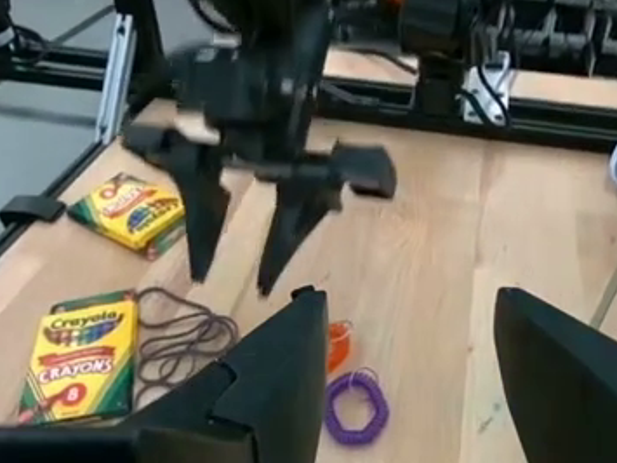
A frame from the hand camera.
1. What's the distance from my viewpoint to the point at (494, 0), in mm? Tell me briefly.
I'd estimate 2017mm.
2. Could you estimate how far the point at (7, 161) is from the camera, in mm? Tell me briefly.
2120mm, roughly.
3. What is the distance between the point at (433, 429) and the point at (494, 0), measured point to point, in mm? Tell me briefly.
Around 2009mm.
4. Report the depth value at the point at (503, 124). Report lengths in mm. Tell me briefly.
The camera is 626mm from the point at (503, 124).
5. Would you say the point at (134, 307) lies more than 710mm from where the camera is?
no
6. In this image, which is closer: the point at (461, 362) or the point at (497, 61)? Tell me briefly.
The point at (461, 362) is the nearer one.
